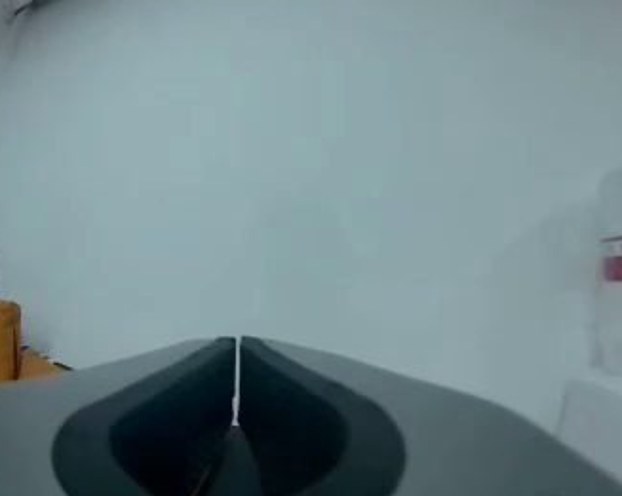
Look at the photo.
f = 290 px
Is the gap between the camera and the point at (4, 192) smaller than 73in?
yes

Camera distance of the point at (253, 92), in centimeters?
~80.7cm

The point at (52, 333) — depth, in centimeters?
~79.5cm

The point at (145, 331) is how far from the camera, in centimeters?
~77.0cm

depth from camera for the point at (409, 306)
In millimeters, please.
~728mm

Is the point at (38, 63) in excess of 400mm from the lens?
yes

